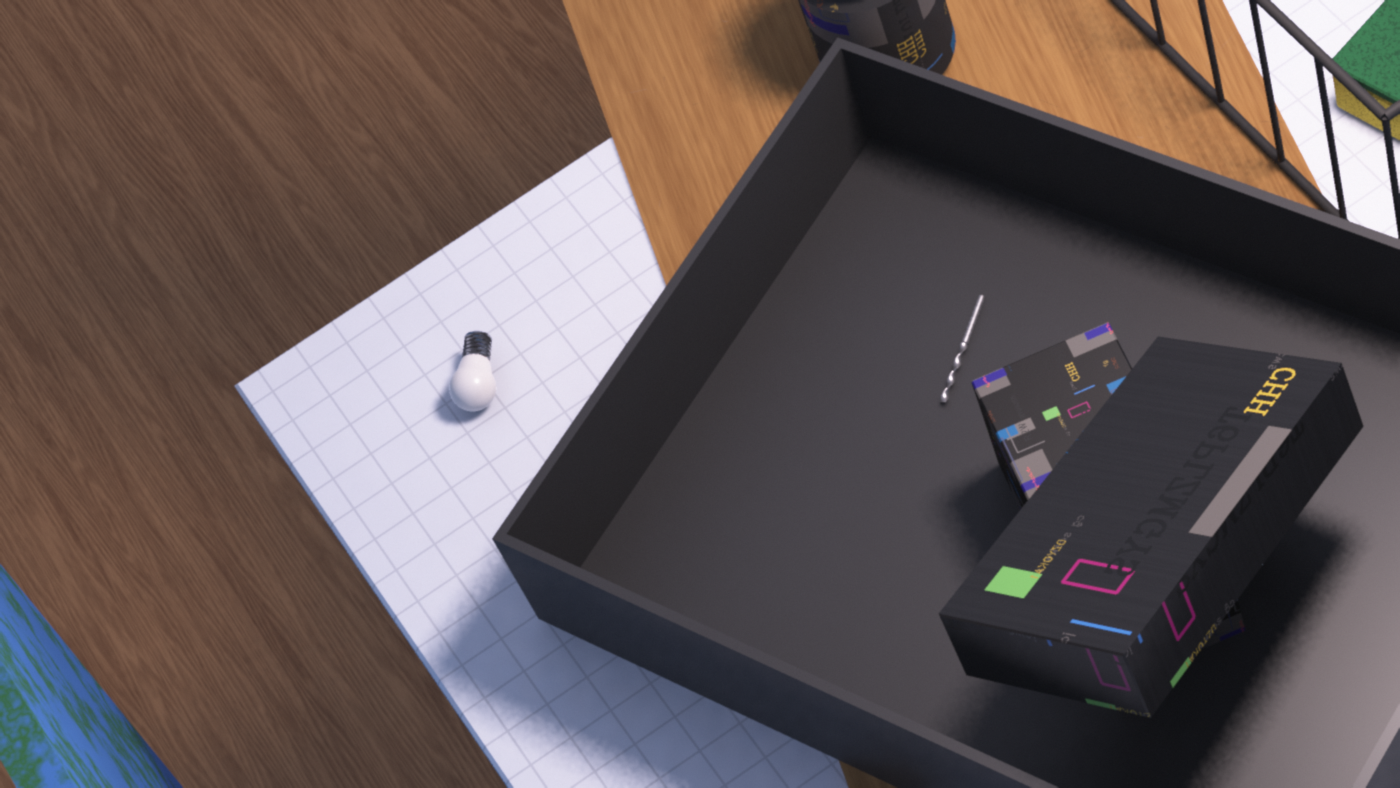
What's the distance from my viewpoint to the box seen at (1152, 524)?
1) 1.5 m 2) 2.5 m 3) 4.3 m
1) 1.5 m

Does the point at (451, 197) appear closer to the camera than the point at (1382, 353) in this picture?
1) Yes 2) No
2) No

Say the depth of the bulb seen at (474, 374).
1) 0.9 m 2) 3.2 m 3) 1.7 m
3) 1.7 m

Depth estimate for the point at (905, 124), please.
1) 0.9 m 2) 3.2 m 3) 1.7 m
3) 1.7 m

